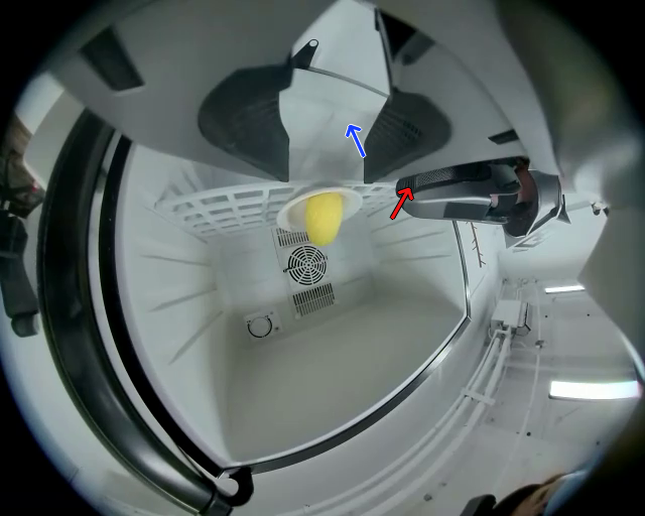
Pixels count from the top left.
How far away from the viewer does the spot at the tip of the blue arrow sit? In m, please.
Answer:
approx. 0.242 m
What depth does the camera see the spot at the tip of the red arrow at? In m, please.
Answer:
approx. 0.125 m
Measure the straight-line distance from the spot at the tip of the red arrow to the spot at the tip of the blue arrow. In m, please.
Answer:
approx. 0.229 m
